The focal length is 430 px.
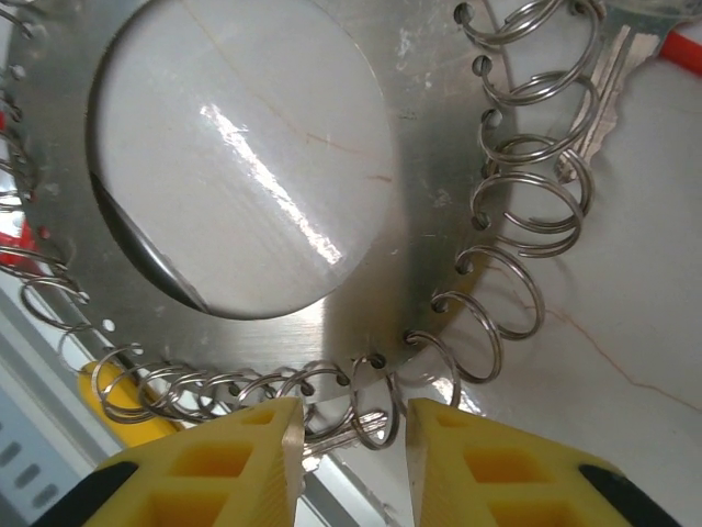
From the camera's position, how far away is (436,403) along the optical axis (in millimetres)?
86

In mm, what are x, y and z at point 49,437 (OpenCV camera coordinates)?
(-110, 64, 156)

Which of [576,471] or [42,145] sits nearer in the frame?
[576,471]

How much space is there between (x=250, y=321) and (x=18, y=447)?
11.8 centimetres

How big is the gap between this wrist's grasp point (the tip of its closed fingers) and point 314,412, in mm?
36

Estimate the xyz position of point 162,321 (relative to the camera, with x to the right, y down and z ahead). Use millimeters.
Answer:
(-56, 17, 129)

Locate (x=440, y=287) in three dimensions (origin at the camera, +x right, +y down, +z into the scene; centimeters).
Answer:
(2.3, 0.6, 10.8)

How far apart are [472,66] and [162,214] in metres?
0.090

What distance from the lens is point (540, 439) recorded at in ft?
0.235

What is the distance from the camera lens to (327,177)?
0.109 m

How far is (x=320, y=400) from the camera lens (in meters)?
0.124

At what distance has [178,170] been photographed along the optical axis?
11.9cm

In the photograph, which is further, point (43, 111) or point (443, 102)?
point (43, 111)

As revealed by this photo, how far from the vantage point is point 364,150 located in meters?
0.105

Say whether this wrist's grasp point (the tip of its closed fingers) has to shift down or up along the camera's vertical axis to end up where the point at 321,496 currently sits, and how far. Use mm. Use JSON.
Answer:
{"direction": "down", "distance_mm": 39}

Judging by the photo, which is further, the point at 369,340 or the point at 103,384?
the point at 103,384

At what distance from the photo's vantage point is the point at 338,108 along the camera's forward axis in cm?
10.4

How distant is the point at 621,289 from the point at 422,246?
4.6cm

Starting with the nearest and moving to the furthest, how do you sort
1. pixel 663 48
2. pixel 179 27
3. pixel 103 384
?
pixel 663 48 → pixel 179 27 → pixel 103 384

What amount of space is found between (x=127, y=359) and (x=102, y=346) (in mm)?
12

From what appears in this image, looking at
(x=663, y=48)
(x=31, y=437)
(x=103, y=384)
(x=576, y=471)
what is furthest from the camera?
(x=31, y=437)

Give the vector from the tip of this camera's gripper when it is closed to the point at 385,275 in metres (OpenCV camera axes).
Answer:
(0.008, -0.031, 0.016)

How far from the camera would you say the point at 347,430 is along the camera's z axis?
0.125m

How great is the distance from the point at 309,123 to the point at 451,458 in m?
0.081

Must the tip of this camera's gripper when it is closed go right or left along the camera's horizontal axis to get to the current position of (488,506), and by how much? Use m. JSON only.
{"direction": "right", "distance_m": 0.017}

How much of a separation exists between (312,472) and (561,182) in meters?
0.108

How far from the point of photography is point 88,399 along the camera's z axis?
0.143 m
